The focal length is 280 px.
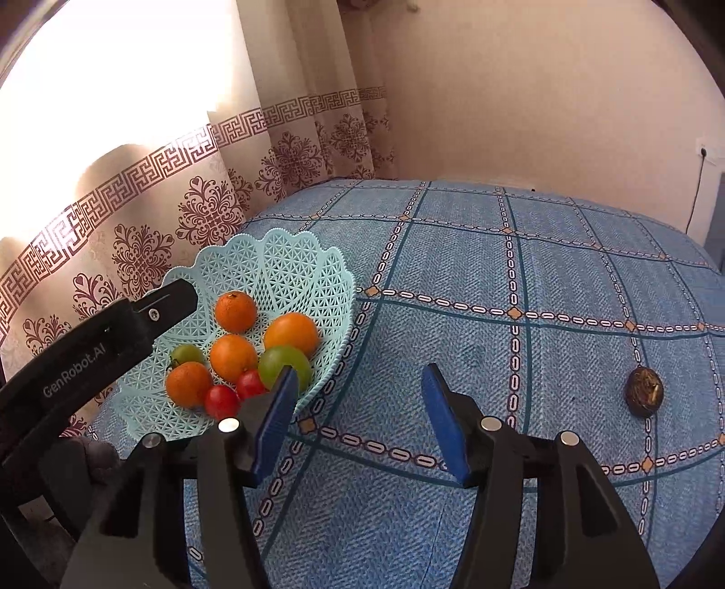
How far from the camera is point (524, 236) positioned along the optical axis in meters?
0.28

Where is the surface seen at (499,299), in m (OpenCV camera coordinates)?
(0.122, 0.000, 0.225)

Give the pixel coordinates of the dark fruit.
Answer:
[644,392]

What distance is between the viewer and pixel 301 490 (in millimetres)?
137

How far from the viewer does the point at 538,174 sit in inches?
33.66

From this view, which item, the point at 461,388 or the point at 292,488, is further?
the point at 461,388

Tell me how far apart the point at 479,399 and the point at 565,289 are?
14.7 centimetres

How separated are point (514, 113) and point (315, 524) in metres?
1.18

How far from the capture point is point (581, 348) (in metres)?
0.17

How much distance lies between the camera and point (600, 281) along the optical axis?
0.21m

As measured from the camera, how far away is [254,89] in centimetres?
37.5

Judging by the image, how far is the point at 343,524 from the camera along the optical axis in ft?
0.40

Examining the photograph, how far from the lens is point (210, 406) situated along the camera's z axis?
167mm

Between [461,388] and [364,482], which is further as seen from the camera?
[461,388]

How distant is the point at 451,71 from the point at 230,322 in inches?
42.63

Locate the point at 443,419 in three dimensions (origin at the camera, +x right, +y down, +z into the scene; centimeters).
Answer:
(3.0, 4.3, 9.0)

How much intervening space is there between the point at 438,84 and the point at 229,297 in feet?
3.45

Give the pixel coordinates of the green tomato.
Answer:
(281, 361)
